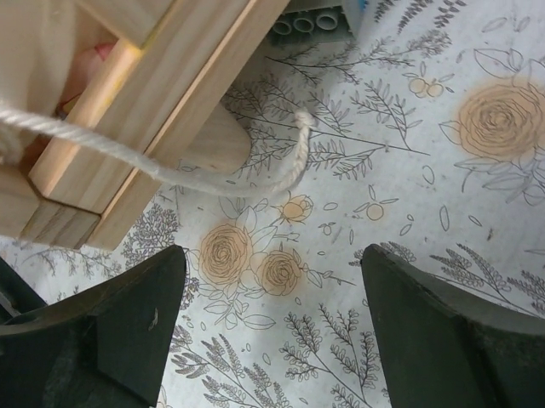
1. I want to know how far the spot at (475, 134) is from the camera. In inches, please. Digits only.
7.4
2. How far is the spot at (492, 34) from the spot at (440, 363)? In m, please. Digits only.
0.191
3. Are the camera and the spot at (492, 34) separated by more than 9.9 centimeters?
Yes.
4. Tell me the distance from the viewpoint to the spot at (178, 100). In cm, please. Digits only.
14.5
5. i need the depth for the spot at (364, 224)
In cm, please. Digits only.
20.0
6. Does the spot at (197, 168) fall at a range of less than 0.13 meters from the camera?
No.
